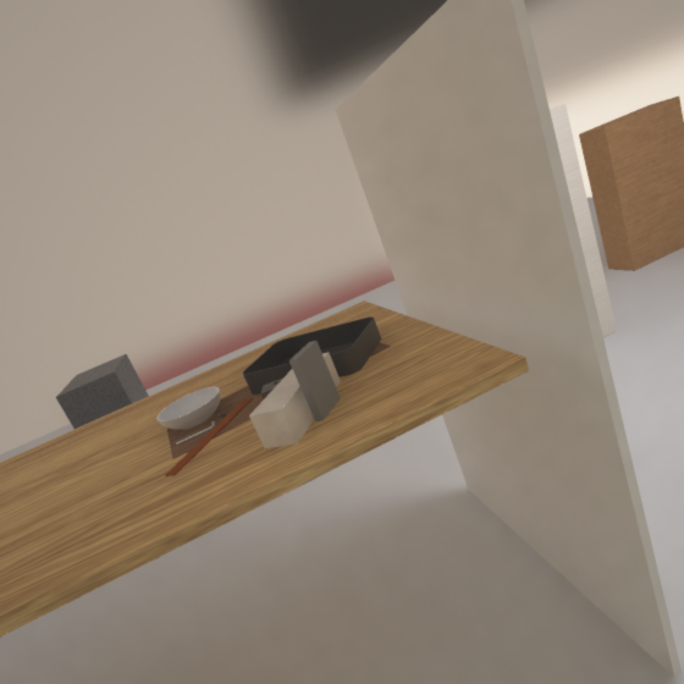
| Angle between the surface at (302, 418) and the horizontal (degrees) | 90° |
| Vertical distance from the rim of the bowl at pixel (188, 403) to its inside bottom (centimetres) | 3.9 centimeters |
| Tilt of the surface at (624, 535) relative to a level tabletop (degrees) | 90° |
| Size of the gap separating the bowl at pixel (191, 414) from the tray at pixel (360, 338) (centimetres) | 6.2 centimeters |
